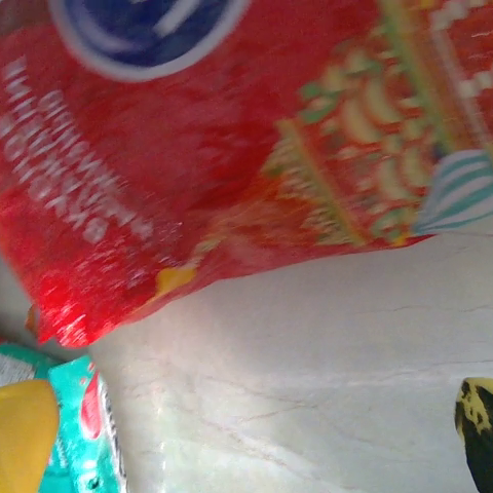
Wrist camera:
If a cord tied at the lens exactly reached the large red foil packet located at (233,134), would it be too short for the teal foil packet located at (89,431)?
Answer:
yes
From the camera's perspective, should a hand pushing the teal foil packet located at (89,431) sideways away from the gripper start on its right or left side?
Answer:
right
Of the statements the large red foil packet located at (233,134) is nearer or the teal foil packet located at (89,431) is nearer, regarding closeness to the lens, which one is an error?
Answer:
the teal foil packet is nearer
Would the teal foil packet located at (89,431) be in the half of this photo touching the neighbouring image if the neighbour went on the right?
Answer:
no
